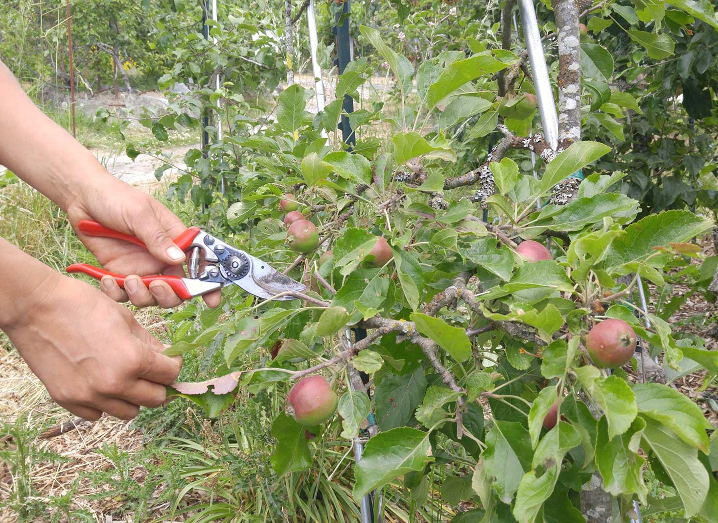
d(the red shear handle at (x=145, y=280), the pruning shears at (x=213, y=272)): 6.8 centimeters
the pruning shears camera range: 65.7 centimeters
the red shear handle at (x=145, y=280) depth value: 65.9 centimeters
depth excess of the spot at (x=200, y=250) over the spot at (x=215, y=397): 13.1 centimeters
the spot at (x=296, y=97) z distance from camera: 72.3 centimeters
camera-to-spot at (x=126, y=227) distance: 70.0 centimeters
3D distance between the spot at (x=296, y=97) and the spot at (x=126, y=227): 22.6 centimeters
